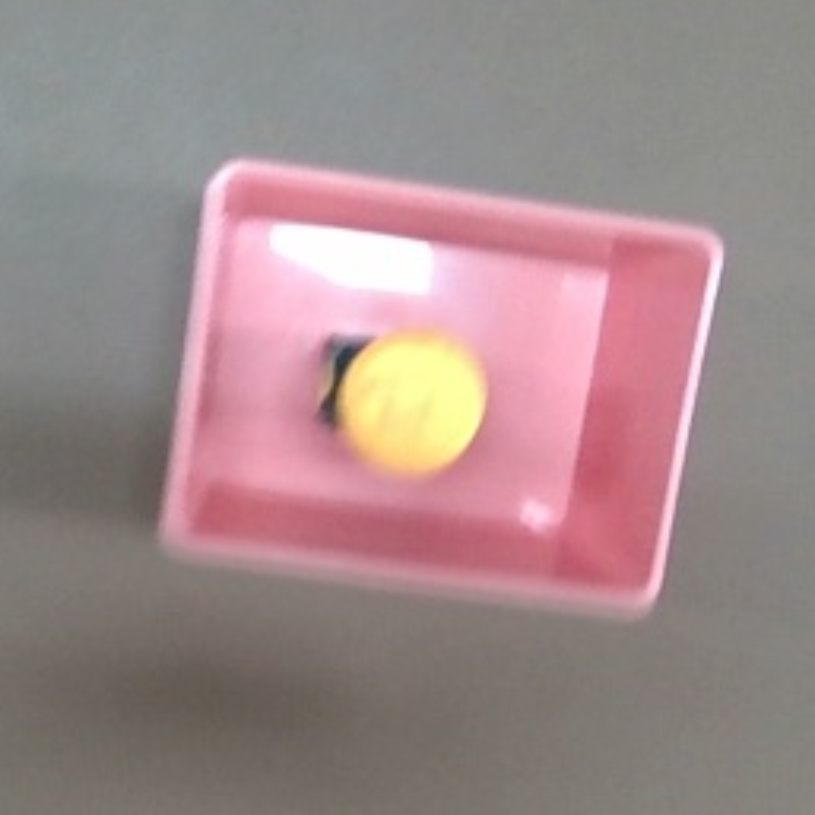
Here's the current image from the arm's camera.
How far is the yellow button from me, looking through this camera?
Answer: about 32.8 cm
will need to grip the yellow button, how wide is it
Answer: about 3.9 cm
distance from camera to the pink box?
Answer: about 41.5 cm
